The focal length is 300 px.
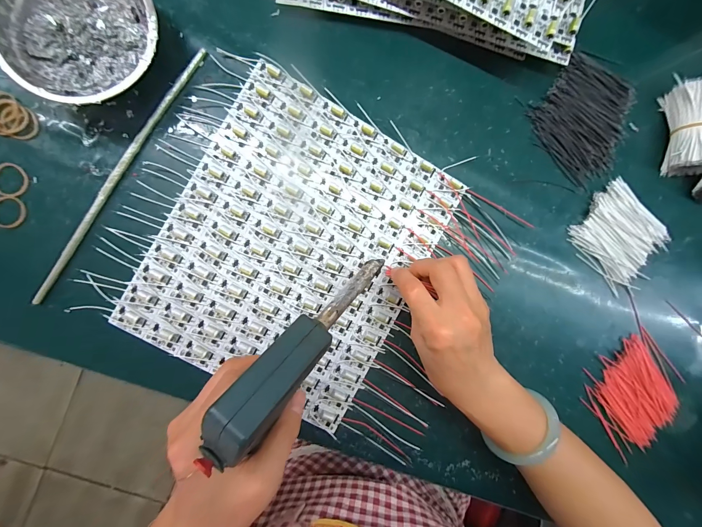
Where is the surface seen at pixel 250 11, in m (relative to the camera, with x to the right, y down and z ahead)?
(-0.098, -0.244, 0.286)

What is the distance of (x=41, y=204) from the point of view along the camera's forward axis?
0.27m

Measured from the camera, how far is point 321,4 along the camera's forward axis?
0.28 m

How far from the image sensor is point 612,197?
1.045 ft

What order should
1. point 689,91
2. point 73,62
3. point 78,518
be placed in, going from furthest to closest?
1. point 78,518
2. point 689,91
3. point 73,62

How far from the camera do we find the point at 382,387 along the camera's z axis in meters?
0.30

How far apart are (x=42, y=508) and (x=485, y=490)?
4.940ft

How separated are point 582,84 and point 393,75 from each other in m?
0.20

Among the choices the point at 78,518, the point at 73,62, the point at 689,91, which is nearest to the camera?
the point at 73,62

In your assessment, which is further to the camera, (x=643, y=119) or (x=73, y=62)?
(x=643, y=119)

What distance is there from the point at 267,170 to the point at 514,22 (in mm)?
258

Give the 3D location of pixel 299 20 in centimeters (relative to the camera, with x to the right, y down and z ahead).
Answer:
(-5.0, -23.8, 28.9)

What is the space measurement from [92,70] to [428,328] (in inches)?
14.62

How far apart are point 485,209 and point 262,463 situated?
300 mm

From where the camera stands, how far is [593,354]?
12.86 inches

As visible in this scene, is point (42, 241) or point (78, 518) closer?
point (42, 241)

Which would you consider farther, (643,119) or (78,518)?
(78,518)

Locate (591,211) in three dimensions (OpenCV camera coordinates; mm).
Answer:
(261, -56, 320)

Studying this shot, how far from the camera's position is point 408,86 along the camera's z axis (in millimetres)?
302

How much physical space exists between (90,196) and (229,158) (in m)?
0.13

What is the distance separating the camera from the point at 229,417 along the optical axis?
148 millimetres

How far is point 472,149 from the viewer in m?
0.31

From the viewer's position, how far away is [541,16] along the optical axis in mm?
263
